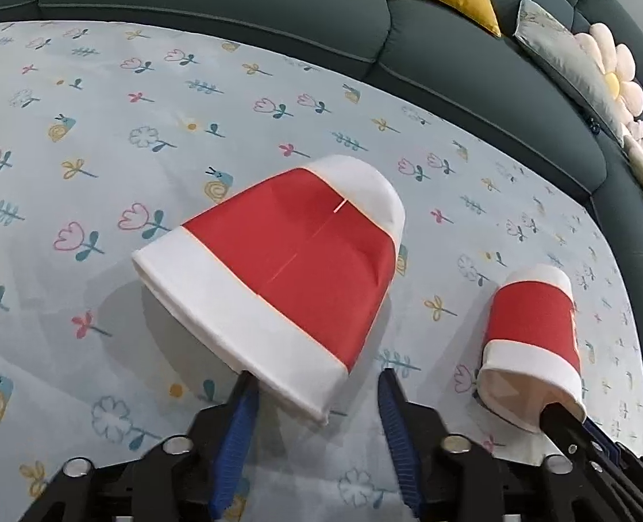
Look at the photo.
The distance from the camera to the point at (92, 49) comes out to 0.175 m.
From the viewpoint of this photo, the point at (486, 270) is 0.206 m away.
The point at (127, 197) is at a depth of 0.142 m.
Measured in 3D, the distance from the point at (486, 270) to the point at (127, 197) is 0.205 m.
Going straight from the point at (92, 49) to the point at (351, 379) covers 0.265 m.
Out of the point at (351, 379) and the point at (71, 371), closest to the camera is the point at (71, 371).
